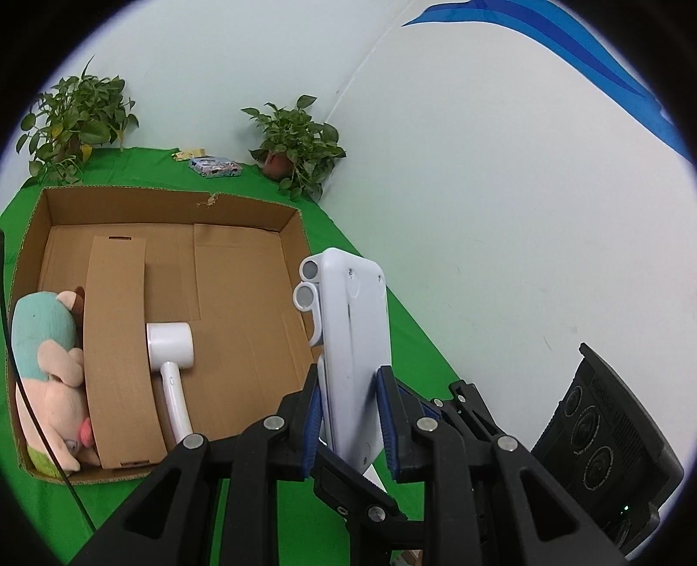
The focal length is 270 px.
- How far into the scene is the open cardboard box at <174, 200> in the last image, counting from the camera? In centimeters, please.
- 32.0 cm
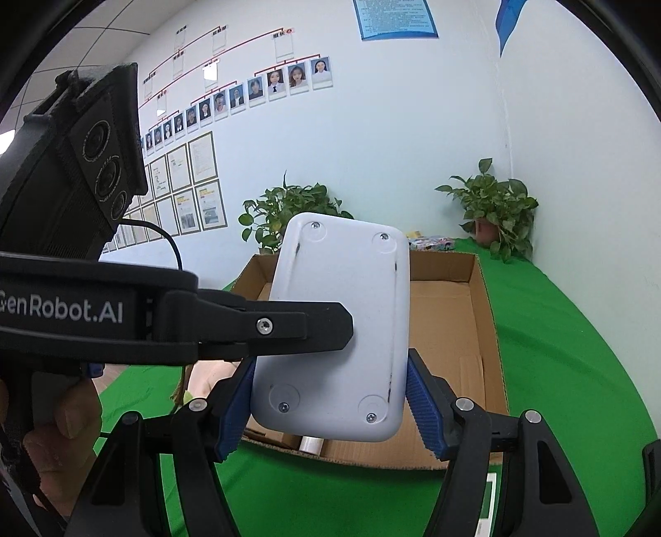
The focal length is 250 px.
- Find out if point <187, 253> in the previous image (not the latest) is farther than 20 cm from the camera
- Yes
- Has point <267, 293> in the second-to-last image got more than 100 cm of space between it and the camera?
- No
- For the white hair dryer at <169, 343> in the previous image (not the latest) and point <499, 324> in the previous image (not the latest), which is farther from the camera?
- Point <499, 324> in the previous image (not the latest)
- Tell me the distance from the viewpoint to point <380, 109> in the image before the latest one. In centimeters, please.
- 88.4 cm
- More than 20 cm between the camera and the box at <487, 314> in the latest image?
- Yes
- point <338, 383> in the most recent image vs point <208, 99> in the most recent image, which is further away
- Point <208, 99> in the most recent image
